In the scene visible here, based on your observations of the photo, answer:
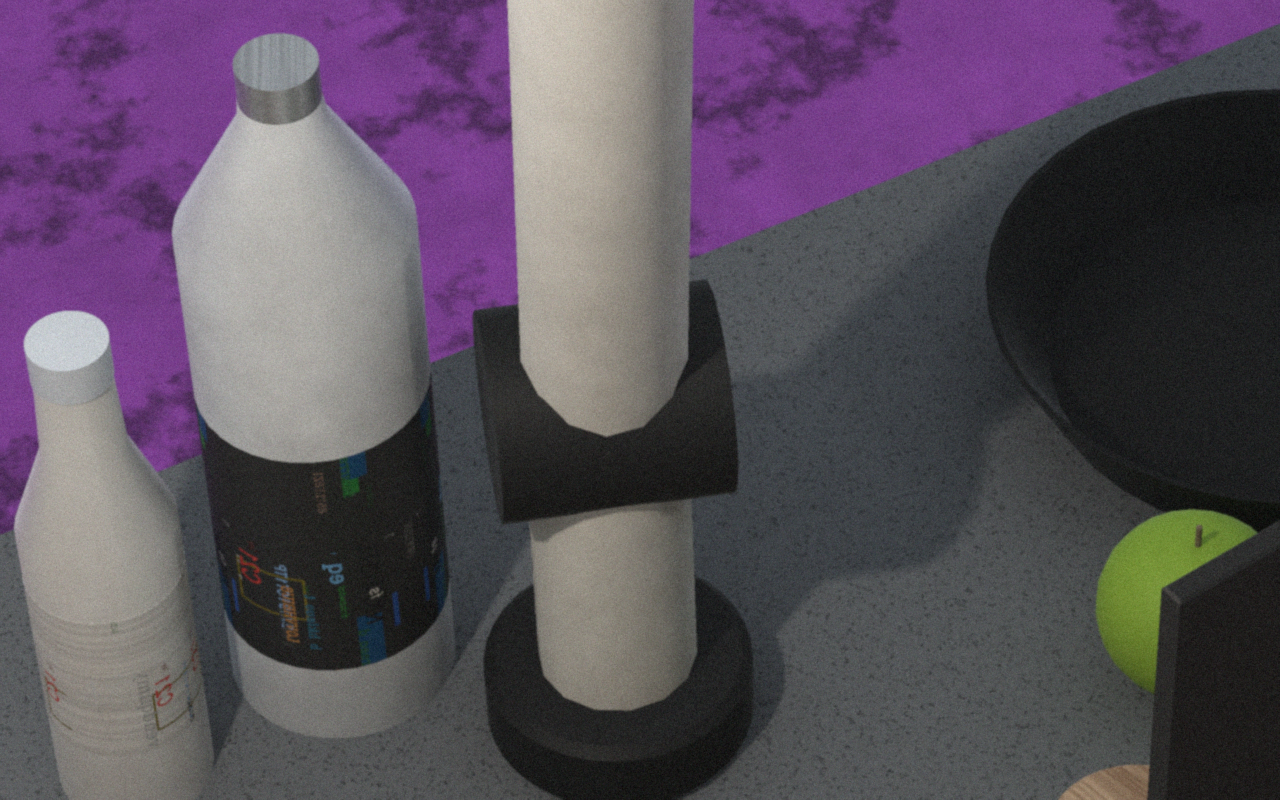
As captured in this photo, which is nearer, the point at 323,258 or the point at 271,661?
the point at 323,258

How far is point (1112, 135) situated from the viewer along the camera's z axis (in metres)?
2.034

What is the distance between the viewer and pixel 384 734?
1871 millimetres

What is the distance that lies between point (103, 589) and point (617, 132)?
30.7cm

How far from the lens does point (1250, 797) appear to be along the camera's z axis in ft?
4.655

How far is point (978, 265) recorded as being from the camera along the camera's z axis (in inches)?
80.39

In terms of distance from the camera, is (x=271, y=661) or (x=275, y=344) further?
(x=271, y=661)

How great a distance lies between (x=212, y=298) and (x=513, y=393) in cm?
11.2

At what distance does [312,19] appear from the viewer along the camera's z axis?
3569 mm

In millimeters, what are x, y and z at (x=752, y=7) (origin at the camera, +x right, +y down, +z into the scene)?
(83, -289, 3562)

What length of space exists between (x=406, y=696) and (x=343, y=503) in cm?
11.9

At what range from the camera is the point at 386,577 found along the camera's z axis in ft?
5.954

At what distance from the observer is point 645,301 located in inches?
64.95

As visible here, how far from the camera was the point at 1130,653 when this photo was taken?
183.8 centimetres

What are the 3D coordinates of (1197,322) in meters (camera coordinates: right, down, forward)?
(0.232, -0.032, 2.008)

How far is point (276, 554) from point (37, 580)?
0.308 ft

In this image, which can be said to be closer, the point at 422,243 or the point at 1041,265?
the point at 1041,265
